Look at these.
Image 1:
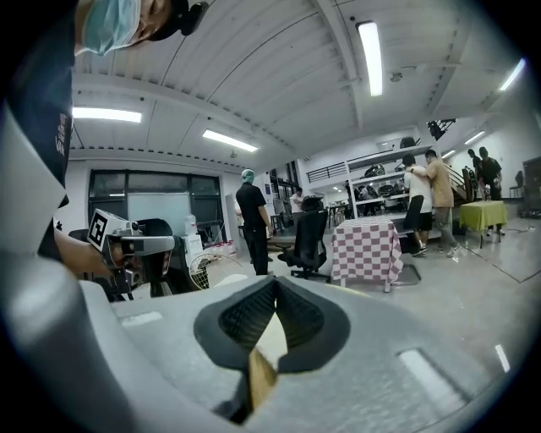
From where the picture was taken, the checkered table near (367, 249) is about 1.10 m away.
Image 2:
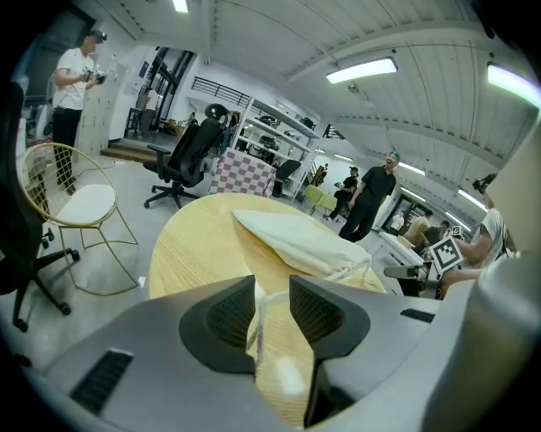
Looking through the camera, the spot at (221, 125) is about 1.06 m away.
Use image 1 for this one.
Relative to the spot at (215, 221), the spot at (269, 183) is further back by 1.58 m.
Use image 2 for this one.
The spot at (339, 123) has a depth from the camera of 3.14 m.
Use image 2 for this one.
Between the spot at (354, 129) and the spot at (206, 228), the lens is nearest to the spot at (206, 228).
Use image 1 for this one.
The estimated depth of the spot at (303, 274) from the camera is 1.60 m.
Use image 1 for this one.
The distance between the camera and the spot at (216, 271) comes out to 2.51 m.
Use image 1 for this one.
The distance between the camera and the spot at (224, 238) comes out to 3.97 m.
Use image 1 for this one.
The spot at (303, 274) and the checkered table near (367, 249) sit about 0.88 m from each other.
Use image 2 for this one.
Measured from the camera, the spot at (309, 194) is 3.37 m away.
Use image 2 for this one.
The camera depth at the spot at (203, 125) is 0.86 m.
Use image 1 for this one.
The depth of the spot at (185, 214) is 3.19 m.
